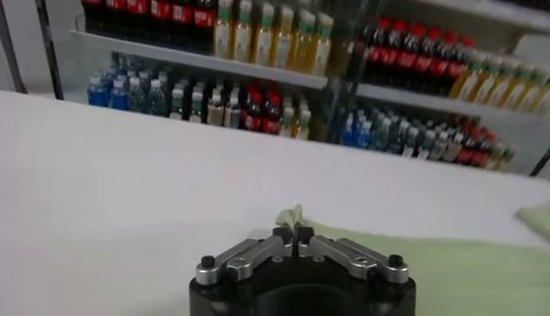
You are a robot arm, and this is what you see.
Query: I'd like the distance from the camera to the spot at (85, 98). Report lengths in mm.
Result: 1089 millimetres.
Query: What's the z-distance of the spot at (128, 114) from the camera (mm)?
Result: 362 millimetres.
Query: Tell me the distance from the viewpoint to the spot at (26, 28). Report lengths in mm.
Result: 1496 millimetres.
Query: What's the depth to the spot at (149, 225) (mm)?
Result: 223 millimetres.
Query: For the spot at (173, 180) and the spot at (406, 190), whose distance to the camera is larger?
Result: The spot at (406, 190).
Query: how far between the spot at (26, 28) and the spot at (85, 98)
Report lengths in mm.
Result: 850 millimetres.
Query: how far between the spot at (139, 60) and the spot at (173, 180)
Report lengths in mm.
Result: 1154 millimetres.
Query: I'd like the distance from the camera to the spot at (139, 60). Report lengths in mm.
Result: 1215 millimetres.
